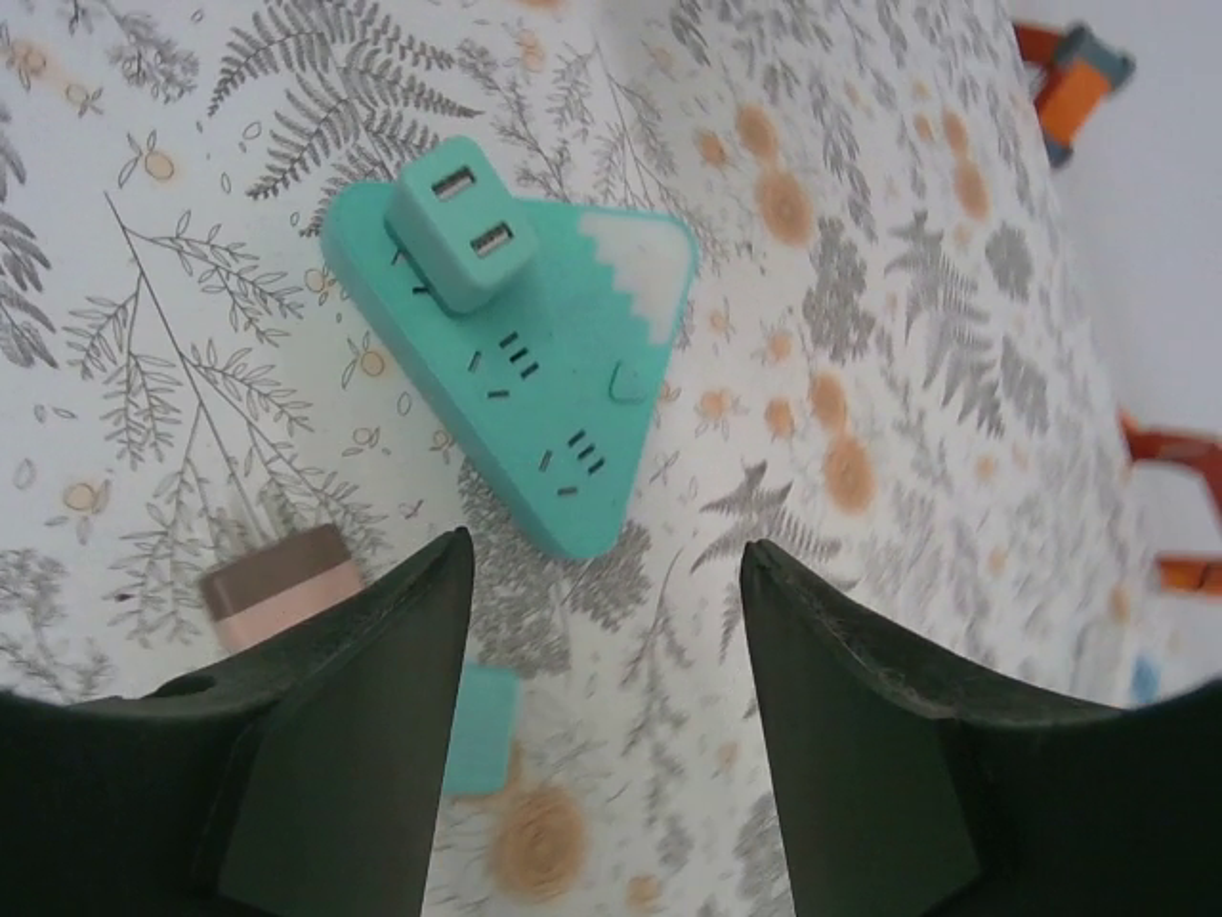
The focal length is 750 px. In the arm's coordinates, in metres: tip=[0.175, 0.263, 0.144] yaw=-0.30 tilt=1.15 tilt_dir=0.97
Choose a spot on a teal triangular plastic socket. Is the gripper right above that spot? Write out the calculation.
Teal triangular plastic socket: at (554, 383)
Spot straight below the gripper: (393, 572)
Error right in the picture ≈ 0.041 m
Error up in the picture ≈ 0.066 m
Picture right, in the arm's axes = (cos(yaw), sin(yaw)) = (cos(-0.30), sin(-0.30)) = (0.955, -0.296)
Picture up, in the arm's axes = (-sin(yaw), cos(yaw)) = (0.296, 0.955)
Move = error right · picture right + error up · picture up = 0.041 · (0.955, -0.296) + 0.066 · (0.296, 0.955) = (0.059, 0.051) m
Goal = tip + move = (0.175, 0.263) + (0.059, 0.051) = (0.234, 0.314) m
Length of the move = √(0.059² + 0.051²) = 0.078 m
Lined up (within 0.02 m)? 0.078 ≥ 0.02, so no
